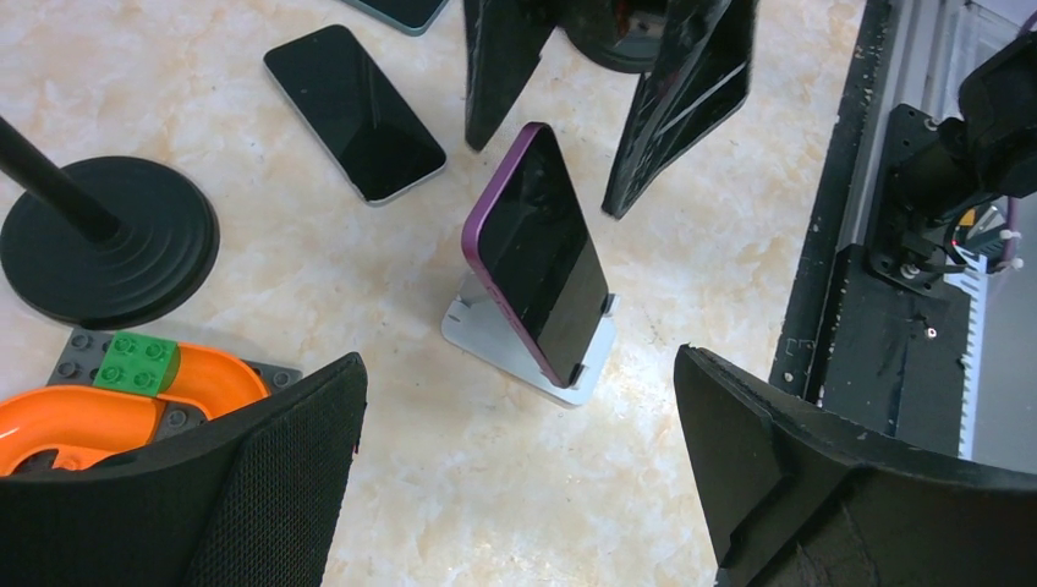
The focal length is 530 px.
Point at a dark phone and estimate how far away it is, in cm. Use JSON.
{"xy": [361, 119], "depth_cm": 38.5}
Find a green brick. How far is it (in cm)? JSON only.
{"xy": [142, 357], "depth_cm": 28.4}
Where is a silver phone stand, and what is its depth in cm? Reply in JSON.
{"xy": [477, 329], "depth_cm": 35.5}
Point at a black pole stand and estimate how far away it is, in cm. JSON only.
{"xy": [109, 235], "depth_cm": 30.8}
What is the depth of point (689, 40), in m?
0.184
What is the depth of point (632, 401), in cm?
36.4
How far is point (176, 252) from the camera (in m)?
0.320
